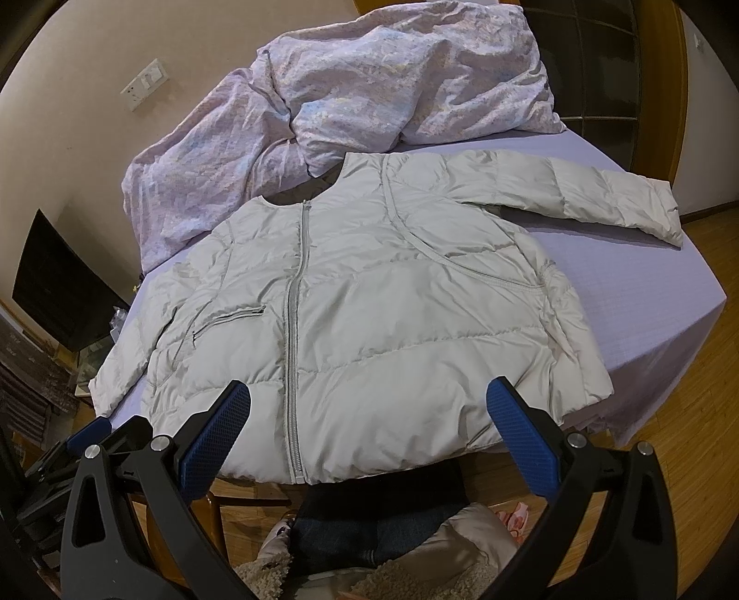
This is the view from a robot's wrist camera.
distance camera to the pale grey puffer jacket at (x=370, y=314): 27.3 centimetres
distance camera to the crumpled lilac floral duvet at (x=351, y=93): 46.6 centimetres
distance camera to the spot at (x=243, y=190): 56.5 centimetres
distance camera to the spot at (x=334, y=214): 43.7 centimetres
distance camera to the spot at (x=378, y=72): 41.9 centimetres
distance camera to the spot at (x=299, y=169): 56.3 centimetres
